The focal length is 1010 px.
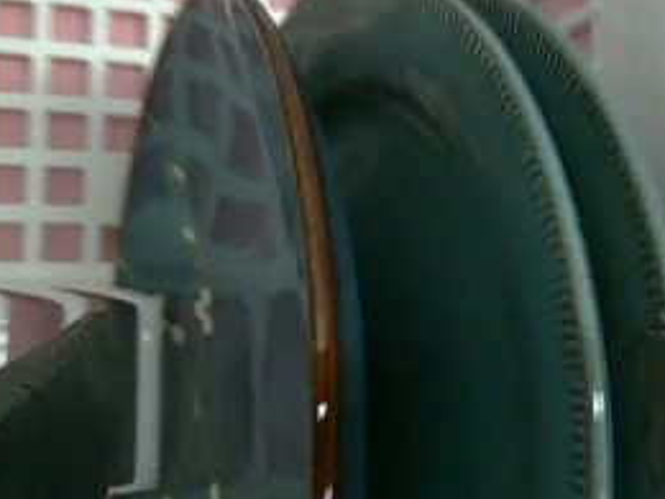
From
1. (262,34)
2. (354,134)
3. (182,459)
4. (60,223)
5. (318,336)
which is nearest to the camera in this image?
(318,336)

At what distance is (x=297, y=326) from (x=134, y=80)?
0.731 feet

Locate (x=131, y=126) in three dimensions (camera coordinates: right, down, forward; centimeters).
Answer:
(-7.3, -4.5, 37.2)

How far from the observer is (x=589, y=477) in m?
0.17

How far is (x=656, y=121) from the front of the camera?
0.952 feet

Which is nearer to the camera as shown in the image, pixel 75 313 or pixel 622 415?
pixel 622 415

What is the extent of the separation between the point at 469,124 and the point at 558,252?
0.04 metres

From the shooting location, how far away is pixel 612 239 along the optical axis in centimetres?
17.9

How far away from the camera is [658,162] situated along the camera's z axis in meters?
0.29

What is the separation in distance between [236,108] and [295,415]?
7.3 centimetres

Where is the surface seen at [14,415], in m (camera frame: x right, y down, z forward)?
(-0.033, 0.017, 0.109)

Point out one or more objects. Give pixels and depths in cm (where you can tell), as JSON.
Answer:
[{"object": "dark teal plate", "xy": [456, 433], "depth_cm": 21.3}, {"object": "dark speckled plate", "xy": [213, 408]}, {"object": "greyer plate", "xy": [622, 254], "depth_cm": 17.8}]

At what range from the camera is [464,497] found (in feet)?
0.69

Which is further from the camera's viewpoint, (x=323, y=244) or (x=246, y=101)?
(x=246, y=101)

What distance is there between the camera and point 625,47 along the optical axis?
0.30 meters

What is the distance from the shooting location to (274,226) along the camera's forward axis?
19.0 cm

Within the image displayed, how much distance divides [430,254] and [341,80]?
0.206 feet

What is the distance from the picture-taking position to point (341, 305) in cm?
17.2
